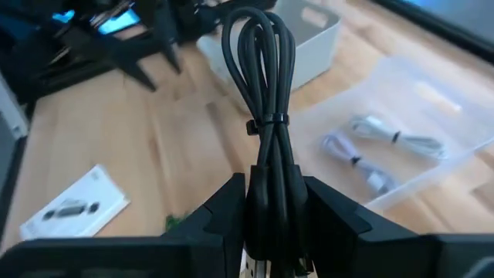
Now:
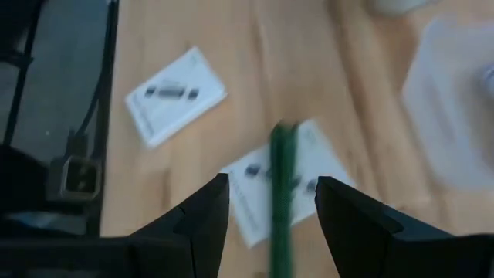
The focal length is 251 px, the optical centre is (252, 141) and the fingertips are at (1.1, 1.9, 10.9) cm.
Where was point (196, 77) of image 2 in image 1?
[97, 191]
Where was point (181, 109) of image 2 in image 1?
[82, 224]
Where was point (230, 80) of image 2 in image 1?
[130, 188]
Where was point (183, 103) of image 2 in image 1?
[83, 218]
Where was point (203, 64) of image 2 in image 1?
[105, 177]
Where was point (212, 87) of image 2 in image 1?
[113, 196]
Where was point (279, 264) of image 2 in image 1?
out of view
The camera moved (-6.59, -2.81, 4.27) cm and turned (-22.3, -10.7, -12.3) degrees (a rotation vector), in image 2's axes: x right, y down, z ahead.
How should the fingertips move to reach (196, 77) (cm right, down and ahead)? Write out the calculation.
Match in image 1: (97, 191)
Lens distortion: small
Without the rotation = (97, 191) rotated by (22.3, 10.7, 12.3) degrees = (157, 65)
Parallax in x = 157 - 196 = -39 px
Pixels from centre = 157 - 252 = -95 px
Depth = (focal length * move right - pixels from centre * move ahead) / parallax = (251 * (-6.59) - (-95) * 4.27) / (-39) = (-1654.09 - (-405.65)) / (-39) = -1248.44 / (-39) = 32.0 cm
Right of the camera = (x - centre x) * depth / focal length = (196 - 252) * 32.0 / 251 = -7.1 cm
Down from the camera = (y - centre y) * depth / focal length = (77 - 141) * 32.0 / 251 = -8.2 cm
From the fingertips = (right, down, depth) - fingertips = (-7.1, -8.2, 32.0) - (1.1, 1.9, 10.9) = (-8.2, -10.1, 21.1) cm
Between the fingers? no
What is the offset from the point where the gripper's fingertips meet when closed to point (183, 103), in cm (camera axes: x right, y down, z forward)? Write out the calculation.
Match in image 1: (83, 218)
Lens distortion: small
Without the rotation = (83, 218) rotated by (22.3, 10.7, 12.3) degrees = (145, 87)
Parallax in x = 145 - 183 = -38 px
Pixels from centre = 145 - 252 = -107 px
Depth = (focal length * move right - pixels from centre * move ahead) / parallax = (251 * (-6.59) - (-107) * 4.27) / (-38) = (-1654.09 - (-456.89)) / (-38) = -1197.2 / (-38) = 31.5 cm
Right of the camera = (x - centre x) * depth / focal length = (183 - 252) * 31.5 / 251 = -8.7 cm
Down from the camera = (y - centre y) * depth / focal length = (103 - 141) * 31.5 / 251 = -4.8 cm
From the fingertips = (right, down, depth) - fingertips = (-8.7, -4.8, 31.5) - (1.1, 1.9, 10.9) = (-9.8, -6.7, 20.6) cm
Between the fingers? no
